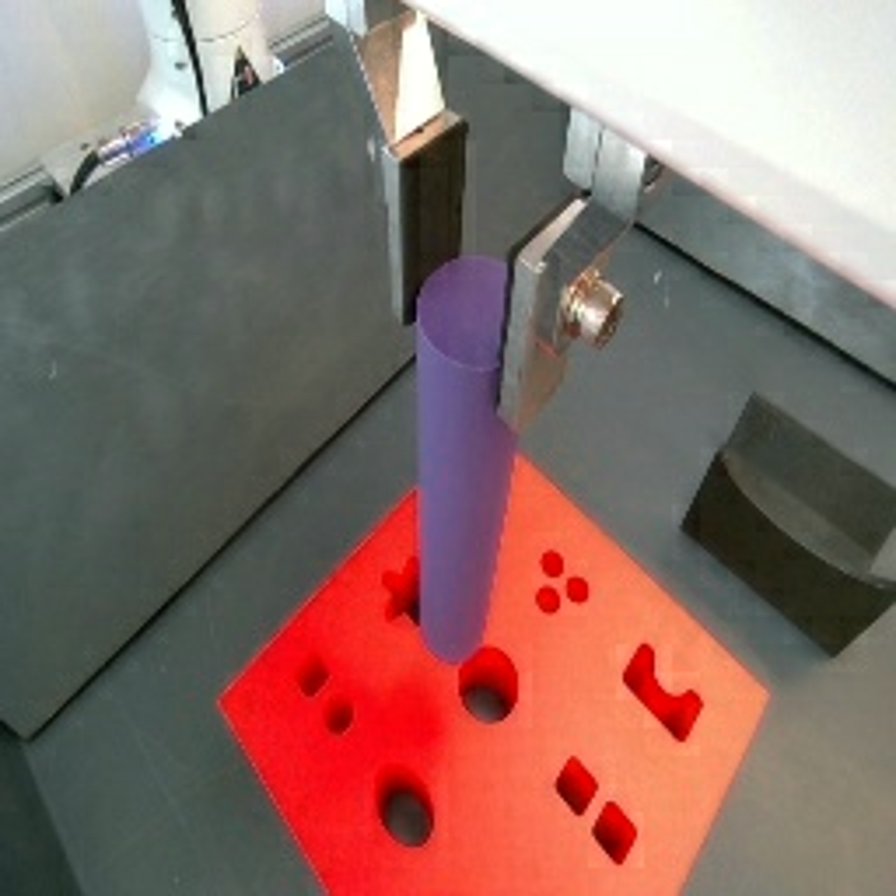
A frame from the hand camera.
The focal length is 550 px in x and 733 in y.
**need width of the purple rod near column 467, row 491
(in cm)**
3.0

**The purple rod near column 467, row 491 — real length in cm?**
15.9

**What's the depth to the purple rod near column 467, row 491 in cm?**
17.8

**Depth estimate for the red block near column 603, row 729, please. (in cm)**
31.2

